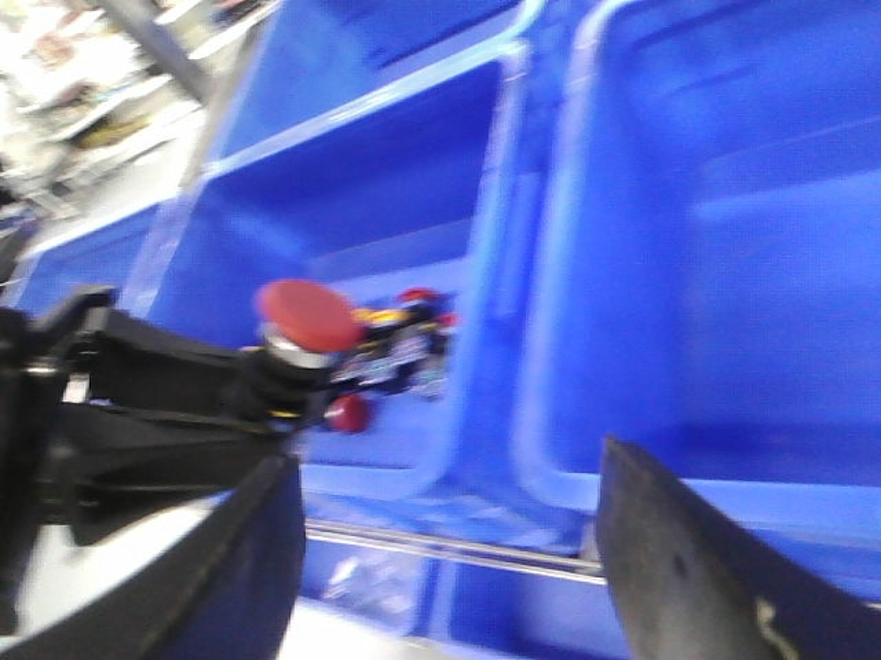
Compute the distance along the gripper's forward axis from the finger tips to the red button at [307, 312]. -> 12.5 centimeters
Compute the distance along the gripper's forward axis from the finger tips to the blue bin at [705, 330]. -> 32.9 centimeters
Left of the end effector or right of it, where's the red button at [307, 312]? -> Left
Is the blue bin at [705, 330] to your left, gripper-wise? (Y/N) -> N
